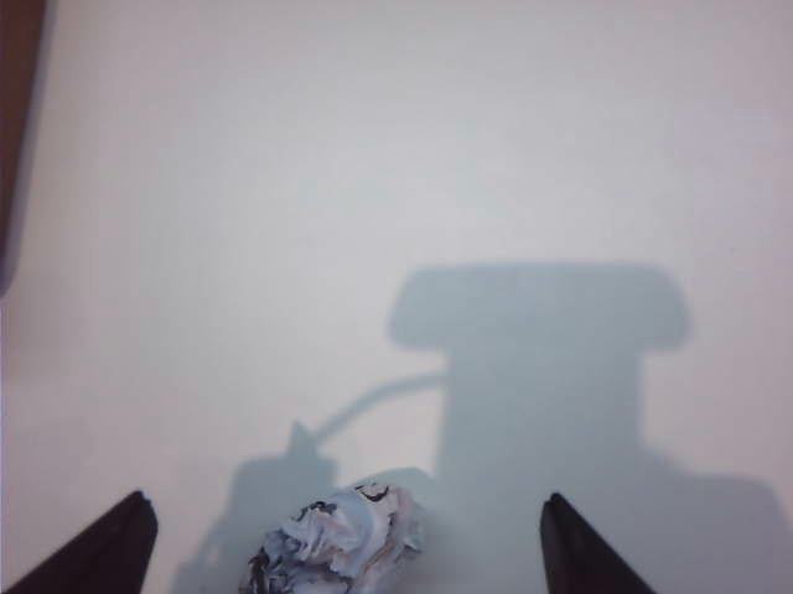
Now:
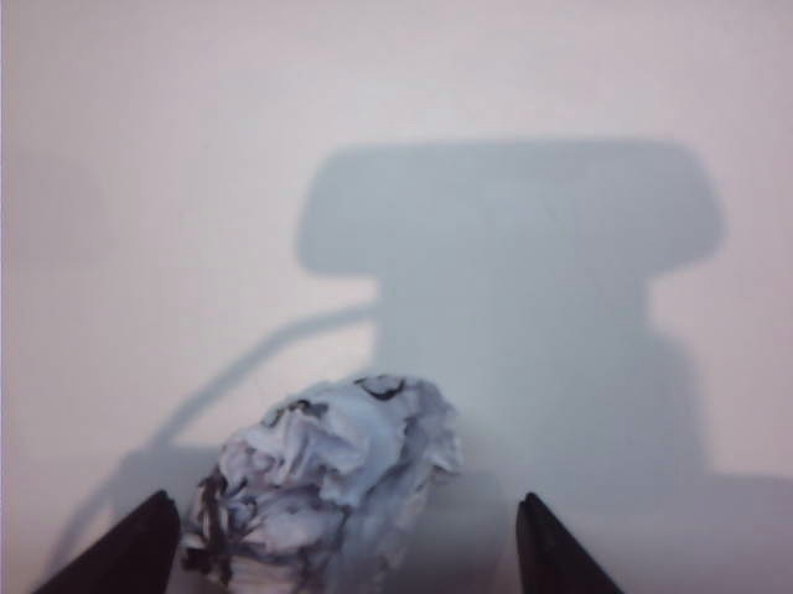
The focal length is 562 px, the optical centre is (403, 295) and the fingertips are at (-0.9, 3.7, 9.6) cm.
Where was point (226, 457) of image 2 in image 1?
[268, 542]
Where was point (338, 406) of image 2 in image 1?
[344, 505]
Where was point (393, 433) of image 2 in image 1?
[381, 524]
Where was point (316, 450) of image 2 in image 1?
[328, 536]
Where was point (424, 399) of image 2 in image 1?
[401, 500]
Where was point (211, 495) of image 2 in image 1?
[258, 568]
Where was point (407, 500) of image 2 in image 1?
[389, 572]
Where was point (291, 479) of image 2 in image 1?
[312, 557]
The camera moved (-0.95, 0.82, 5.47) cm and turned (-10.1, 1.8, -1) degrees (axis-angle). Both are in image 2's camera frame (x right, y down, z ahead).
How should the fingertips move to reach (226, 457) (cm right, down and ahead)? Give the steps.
Same point in image 1: (268, 542)
Lens distortion: small
Without the rotation = (268, 542) rotated by (10.1, -1.8, 1) degrees = (254, 430)
Disparity in x = 254 - 226 = 28 px
Pixels from centre = 254 - 403 = -149 px
Depth = (focal length * move right - pixels from centre * move ahead) / disparity = (562 * (-0.95) - (-149) * 5.47) / 28 = (-533.9 - (-815.03)) / 28 = 281.13 / 28 = 10.0 cm
Right of the camera = (x - centre x) * depth / focal length = (226 - 403) * 10.0 / 562 = -3.1 cm
Down from the camera = (y - centre y) * depth / focal length = (457 - 295) * 10.0 / 562 = 2.9 cm
From the fingertips = (right, down, depth) - fingertips = (-3.1, 2.9, 10.0) - (-0.9, 3.7, 9.6) = (-2.2, -0.8, 0.4) cm
If I closed now, would that point be between the fingertips? maybe
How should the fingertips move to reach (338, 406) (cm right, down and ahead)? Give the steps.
Same point in image 1: (344, 505)
Lens distortion: small
Without the rotation = (344, 505) rotated by (10.1, -1.8, 1) degrees = (327, 397)
Disparity in x = 327 - 338 = -11 px
Pixels from centre = 327 - 403 = -76 px
Depth = (focal length * move right - pixels from centre * move ahead) / disparity = (562 * (-0.95) - (-76) * 5.47) / (-11) = (-533.9 - (-415.72)) / (-11) = -118.18 / (-11) = 10.7 cm
Right of the camera = (x - centre x) * depth / focal length = (338 - 403) * 10.7 / 562 = -1.2 cm
Down from the camera = (y - centre y) * depth / focal length = (406 - 295) * 10.7 / 562 = 2.1 cm
From the fingertips = (right, down, depth) - fingertips = (-1.2, 2.1, 10.7) - (-0.9, 3.7, 9.6) = (-0.3, -1.6, 1.1) cm
If I closed now, would that point be between the fingertips? no
